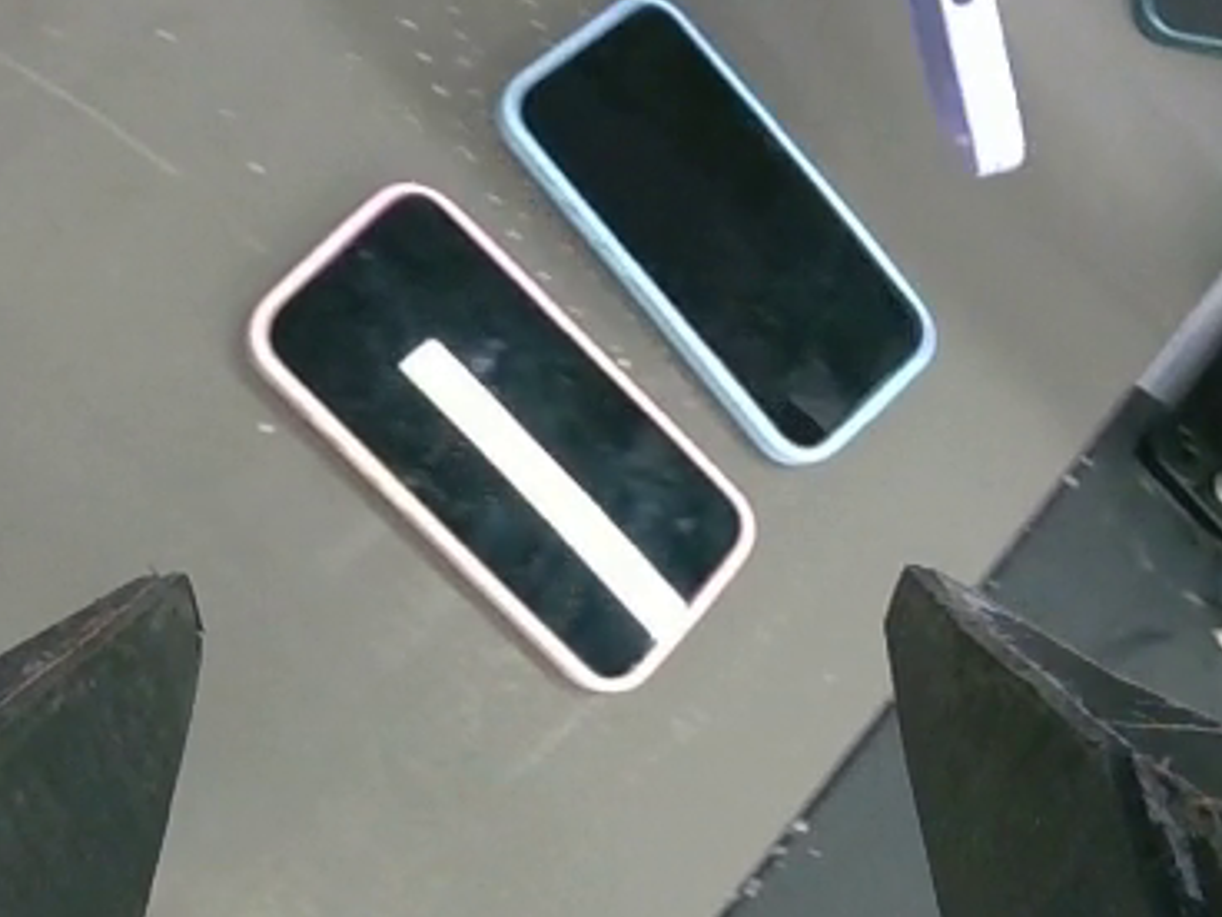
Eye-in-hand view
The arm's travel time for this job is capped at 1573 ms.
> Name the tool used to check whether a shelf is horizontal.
A spirit level
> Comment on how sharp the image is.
The image is somewhat soft and blurry, with little fine detail.
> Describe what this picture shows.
Two dark-screened phones in pale cases lie on a grey-brown surface between two dark gripper jaws, with a few other objects partly visible at the edges.
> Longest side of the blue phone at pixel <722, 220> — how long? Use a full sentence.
From one end to the other, the blue phone at pixel <722, 220> is roughly 15.6 centimetres.
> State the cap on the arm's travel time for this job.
The travel time is capped at 1573 ms.
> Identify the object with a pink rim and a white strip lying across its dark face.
It looks like a phone in a pink case.
